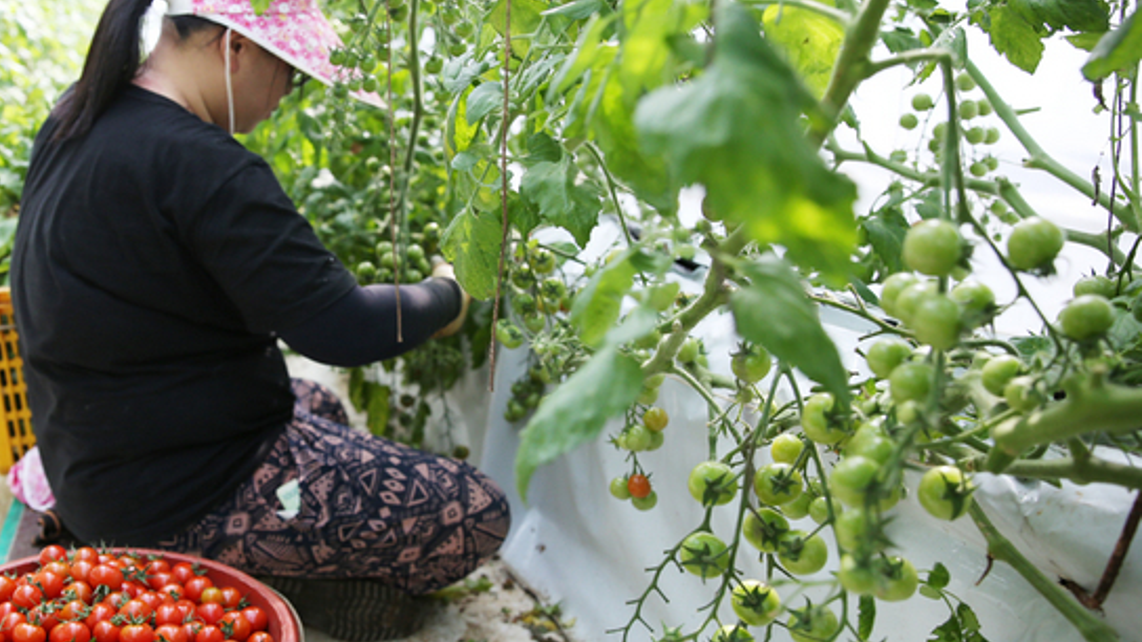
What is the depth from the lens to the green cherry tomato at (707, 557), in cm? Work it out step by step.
Edges: (679, 554), (729, 554)
Real span across the line of sight ≈ 3.9 cm
Span in pixels = 729 - 679 = 50 px
Focal length ≈ 850 px
Distance = focal length * real span / span in pixels = 850 * 3.9 / 50 = 66.3 cm
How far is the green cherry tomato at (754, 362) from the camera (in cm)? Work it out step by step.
Edges: (731, 365), (771, 365)
Real span across the line of sight ≈ 3.6 cm
Span in pixels = 771 - 731 = 40 px
Distance = focal length * real span / span in pixels = 850 * 3.6 / 40 = 76.5 cm
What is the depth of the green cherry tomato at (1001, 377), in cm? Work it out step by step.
Edges: (1016, 357), (985, 388)
Real span across the line of sight ≈ 2.6 cm
Span in pixels = sqrt((1016 - 985)^2 + (388 - 357)^2) = 44 px
Distance = focal length * real span / span in pixels = 850 * 2.6 / 44 = 50.2 cm
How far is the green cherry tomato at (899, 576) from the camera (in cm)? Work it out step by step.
Edges: (896, 556), (896, 601)
Real span across the line of sight ≈ 2.8 cm
Span in pixels = 601 - 556 = 45 px
Distance = focal length * real span / span in pixels = 850 * 2.8 / 45 = 52.9 cm
